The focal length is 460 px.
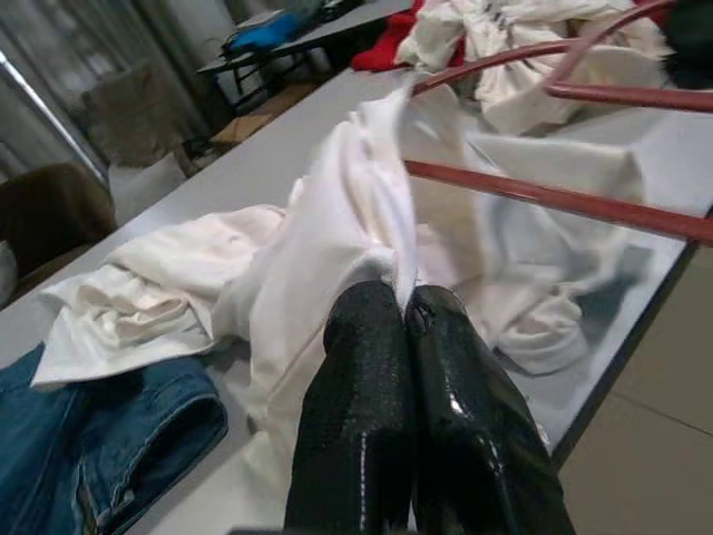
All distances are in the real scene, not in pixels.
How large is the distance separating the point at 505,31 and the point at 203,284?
0.420 metres

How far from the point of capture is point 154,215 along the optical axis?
726mm

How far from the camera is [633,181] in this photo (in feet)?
0.723

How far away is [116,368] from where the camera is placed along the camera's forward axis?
1.012 feet

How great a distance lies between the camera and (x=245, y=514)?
0.236 m

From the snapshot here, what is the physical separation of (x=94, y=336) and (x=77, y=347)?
0.013 m

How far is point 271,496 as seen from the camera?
23.7 cm

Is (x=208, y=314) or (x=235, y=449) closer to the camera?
(x=235, y=449)

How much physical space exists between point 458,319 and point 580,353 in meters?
0.177

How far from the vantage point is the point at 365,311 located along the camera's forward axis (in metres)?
0.077

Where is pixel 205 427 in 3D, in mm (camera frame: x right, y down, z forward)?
(-94, 97, 275)

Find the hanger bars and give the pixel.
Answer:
[556,201]

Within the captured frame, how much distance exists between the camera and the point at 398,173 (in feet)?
0.429

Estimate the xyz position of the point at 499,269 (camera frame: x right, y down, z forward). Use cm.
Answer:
(7.6, 0.1, 24.8)

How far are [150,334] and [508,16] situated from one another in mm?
496

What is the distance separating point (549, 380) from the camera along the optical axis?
8.63 inches

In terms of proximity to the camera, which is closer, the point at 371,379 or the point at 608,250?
the point at 371,379

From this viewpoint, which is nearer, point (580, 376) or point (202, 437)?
point (580, 376)
